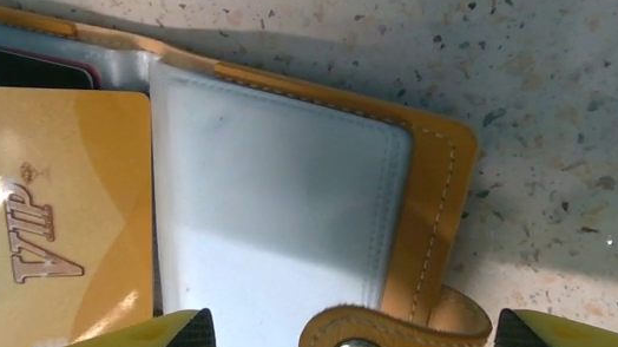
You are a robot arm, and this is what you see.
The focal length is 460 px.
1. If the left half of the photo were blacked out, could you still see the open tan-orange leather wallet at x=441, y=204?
yes
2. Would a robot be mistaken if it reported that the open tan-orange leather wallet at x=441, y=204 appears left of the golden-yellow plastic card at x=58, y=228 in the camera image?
yes
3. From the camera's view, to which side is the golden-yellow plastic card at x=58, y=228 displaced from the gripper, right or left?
left
